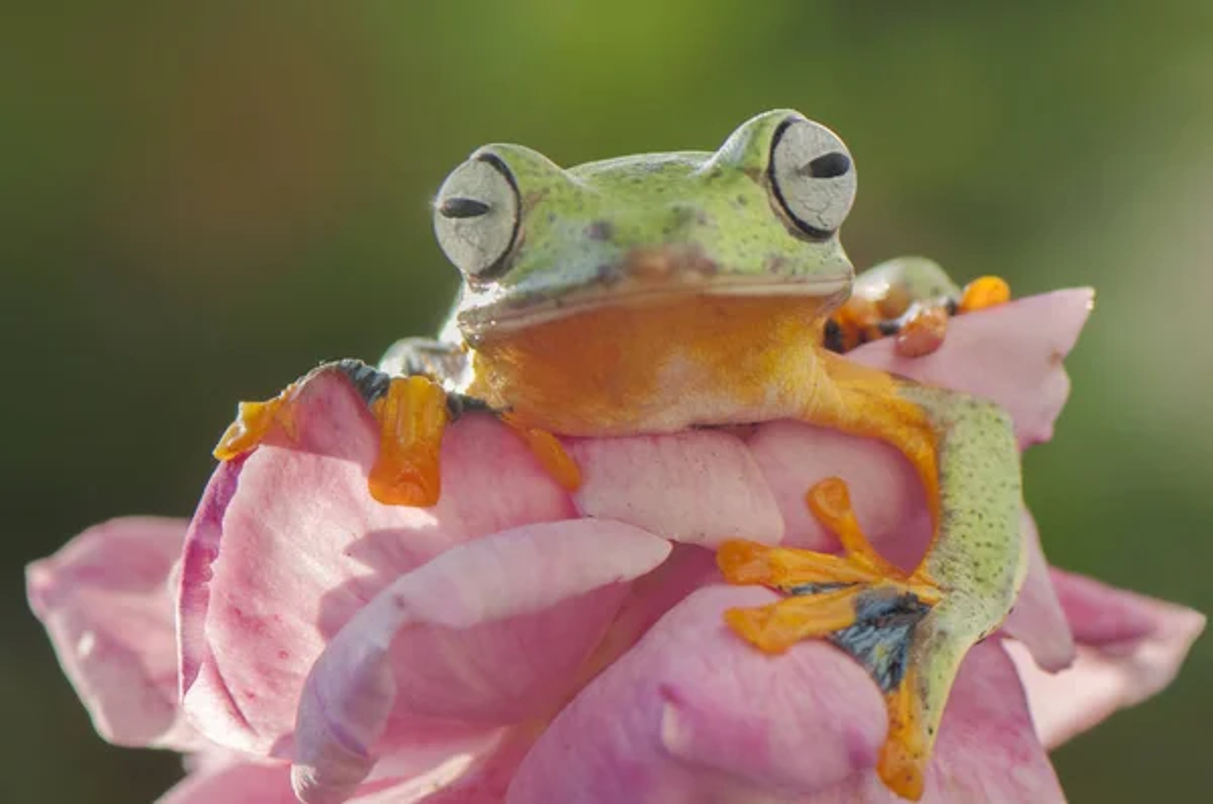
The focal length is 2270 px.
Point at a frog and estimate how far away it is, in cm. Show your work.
Pixel: (712, 352)
Endpoints: (433, 207), (1021, 570)
Apparent size = √((1021 − 433)² + (570 − 207)²) = 691 px
True size ≈ 3.9 cm
Depth = focal length × true size / apparent size = 2270 × 3.9 / 691 = 12.8 cm
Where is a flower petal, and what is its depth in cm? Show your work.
Pixel: (322, 552)
Endpoints: (184, 669), (488, 419)
Apparent size = √((488 − 184)² + (669 − 419)²) = 394 px
True size ≈ 2.1 cm
Depth = focal length × true size / apparent size = 2270 × 2.1 / 394 = 12.1 cm
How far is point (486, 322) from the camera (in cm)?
13.0
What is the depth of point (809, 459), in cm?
12.9
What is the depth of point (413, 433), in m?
0.119
